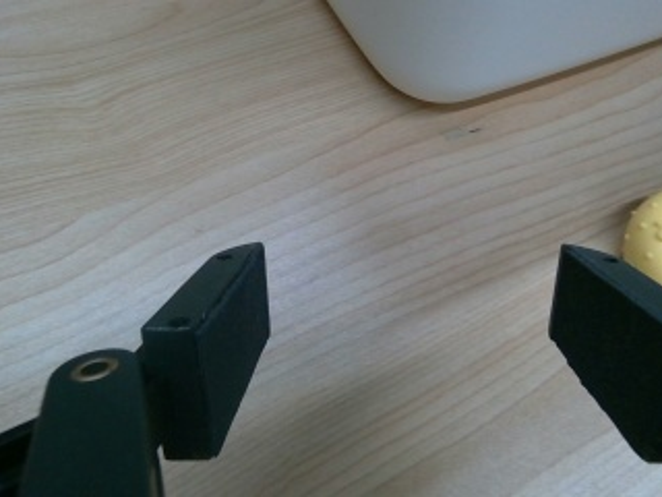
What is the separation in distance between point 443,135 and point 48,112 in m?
0.154

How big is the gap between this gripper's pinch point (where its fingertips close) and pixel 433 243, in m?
0.053

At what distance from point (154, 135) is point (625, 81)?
0.213 m

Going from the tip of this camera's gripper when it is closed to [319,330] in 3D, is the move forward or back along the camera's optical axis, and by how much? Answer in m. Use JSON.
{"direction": "forward", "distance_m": 0.034}

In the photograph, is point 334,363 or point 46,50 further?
point 46,50

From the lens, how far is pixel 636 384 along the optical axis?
0.069m

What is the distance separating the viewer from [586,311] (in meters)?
0.083

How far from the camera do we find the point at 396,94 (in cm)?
19.2

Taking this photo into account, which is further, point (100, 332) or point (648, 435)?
point (100, 332)

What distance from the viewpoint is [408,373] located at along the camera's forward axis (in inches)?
5.55

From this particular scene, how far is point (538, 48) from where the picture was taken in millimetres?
170

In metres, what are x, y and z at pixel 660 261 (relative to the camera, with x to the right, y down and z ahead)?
(0.109, 0.004, 0.138)

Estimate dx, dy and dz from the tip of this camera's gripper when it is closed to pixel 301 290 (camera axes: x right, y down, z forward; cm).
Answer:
(-2.9, 0.7, 4.0)

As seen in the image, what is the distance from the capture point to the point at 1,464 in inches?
2.54

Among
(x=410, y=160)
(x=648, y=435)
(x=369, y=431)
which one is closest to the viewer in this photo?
(x=648, y=435)

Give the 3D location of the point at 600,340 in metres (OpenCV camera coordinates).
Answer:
(0.050, 0.017, 0.078)

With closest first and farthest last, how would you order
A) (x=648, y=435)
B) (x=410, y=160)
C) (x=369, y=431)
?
1. (x=648, y=435)
2. (x=369, y=431)
3. (x=410, y=160)

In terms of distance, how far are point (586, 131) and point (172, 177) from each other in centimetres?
17.3

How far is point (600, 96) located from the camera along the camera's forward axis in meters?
0.198

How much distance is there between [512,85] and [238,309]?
6.27 inches

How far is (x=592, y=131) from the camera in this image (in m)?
0.188

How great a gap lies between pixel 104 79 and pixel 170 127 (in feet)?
0.121

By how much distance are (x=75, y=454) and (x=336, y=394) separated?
0.092 m

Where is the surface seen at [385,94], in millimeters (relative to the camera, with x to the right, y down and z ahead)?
(24, -66, 192)

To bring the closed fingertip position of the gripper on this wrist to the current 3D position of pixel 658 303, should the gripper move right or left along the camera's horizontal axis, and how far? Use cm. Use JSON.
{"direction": "right", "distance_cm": 3.4}

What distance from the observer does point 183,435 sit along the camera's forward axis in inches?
2.84

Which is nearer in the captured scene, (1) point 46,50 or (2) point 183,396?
(2) point 183,396
